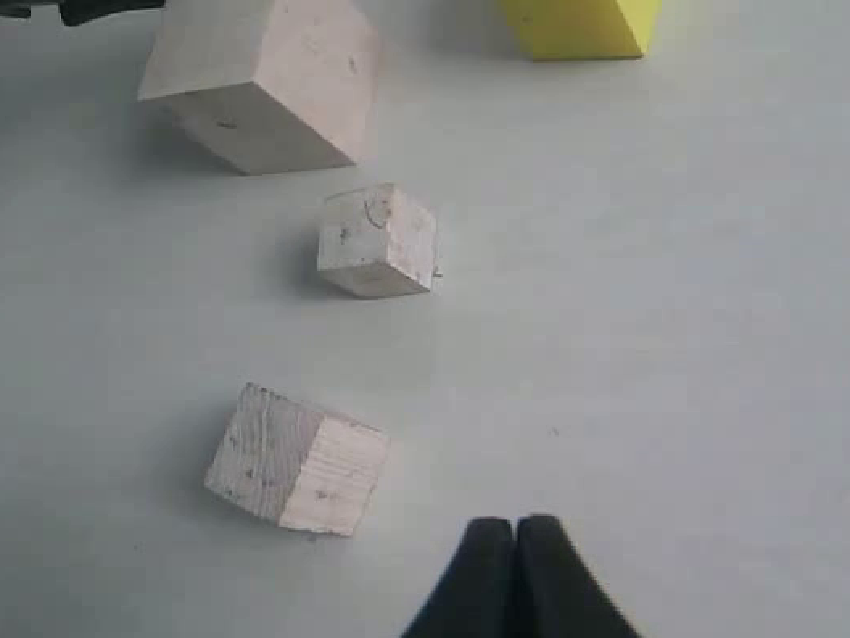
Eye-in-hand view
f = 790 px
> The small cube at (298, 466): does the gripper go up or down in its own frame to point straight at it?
Go down.
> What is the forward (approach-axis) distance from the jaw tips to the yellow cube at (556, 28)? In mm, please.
286 millimeters or so.
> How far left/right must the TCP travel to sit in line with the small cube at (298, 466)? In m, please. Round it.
Looks like 0.08 meters left.
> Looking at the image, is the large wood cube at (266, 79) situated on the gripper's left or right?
The answer is left.
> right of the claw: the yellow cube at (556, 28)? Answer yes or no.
yes
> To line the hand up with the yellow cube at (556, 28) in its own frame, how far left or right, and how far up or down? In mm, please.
Move 25 millimeters right and 86 millimeters up.
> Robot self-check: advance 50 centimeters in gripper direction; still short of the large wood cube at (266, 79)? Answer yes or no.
no
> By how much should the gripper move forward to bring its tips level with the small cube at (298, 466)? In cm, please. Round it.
19 centimeters.
